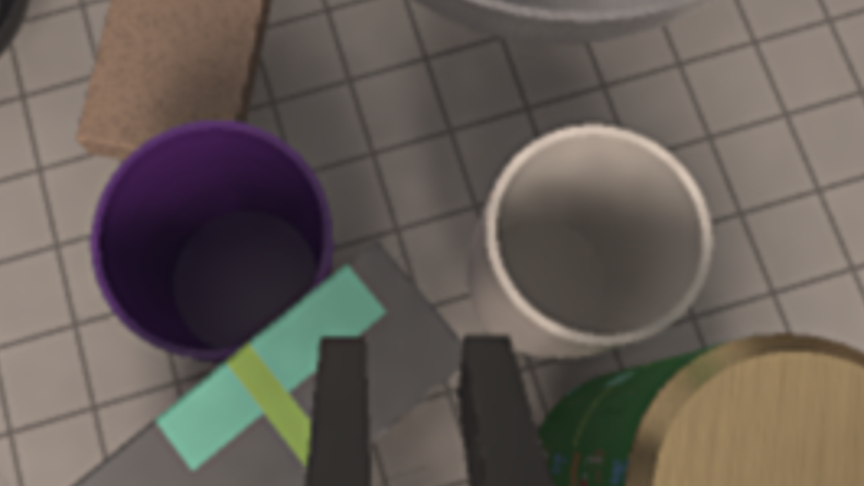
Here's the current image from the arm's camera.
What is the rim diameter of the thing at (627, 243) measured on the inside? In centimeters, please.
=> 4.9 centimeters
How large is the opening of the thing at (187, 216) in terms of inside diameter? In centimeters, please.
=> 5.6 centimeters
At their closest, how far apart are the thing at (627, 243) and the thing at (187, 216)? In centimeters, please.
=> 3.7 centimeters
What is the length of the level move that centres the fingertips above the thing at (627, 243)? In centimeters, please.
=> 6.5 centimeters
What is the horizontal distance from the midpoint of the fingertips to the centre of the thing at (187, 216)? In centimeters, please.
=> 5.9 centimeters
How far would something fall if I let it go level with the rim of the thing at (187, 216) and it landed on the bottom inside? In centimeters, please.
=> 7.1 centimeters
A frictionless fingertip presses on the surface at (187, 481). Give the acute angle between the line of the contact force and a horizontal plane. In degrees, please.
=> 90 degrees
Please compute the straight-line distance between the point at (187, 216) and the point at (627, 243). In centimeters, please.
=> 13.3 centimeters
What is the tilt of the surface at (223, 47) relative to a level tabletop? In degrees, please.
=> 0 degrees
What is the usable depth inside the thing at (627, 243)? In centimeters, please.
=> 7.9 centimeters
